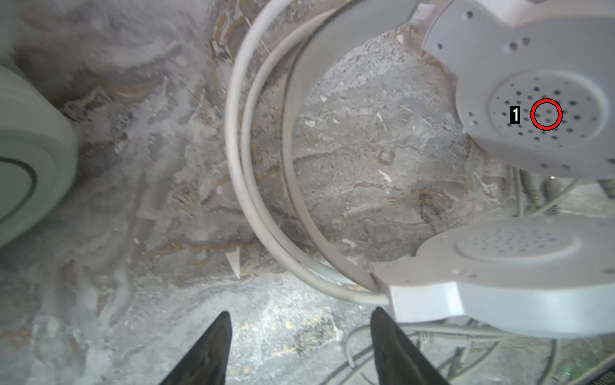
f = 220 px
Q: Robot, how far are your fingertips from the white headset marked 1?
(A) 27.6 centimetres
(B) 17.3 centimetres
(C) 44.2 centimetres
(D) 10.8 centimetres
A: B
